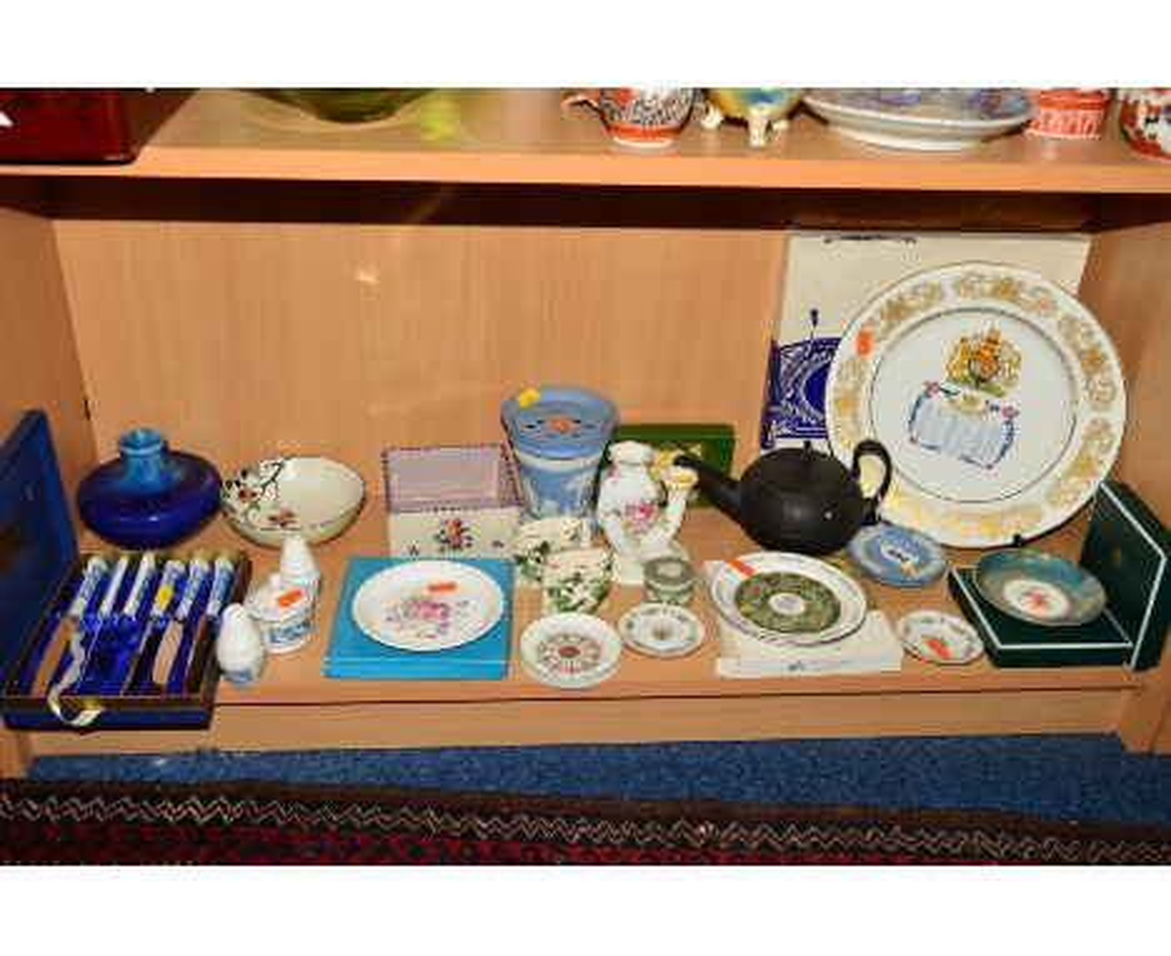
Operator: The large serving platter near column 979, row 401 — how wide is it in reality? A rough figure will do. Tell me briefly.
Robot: 0.3m or so.
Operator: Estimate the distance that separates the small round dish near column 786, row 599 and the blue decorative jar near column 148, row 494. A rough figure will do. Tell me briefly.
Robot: About 0.6m apart.
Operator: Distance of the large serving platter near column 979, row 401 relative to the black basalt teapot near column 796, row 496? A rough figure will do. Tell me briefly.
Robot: It's about 0.2m.
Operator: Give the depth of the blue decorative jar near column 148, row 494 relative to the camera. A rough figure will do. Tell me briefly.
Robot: 1.8m.
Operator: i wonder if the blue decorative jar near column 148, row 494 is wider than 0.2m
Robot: No.
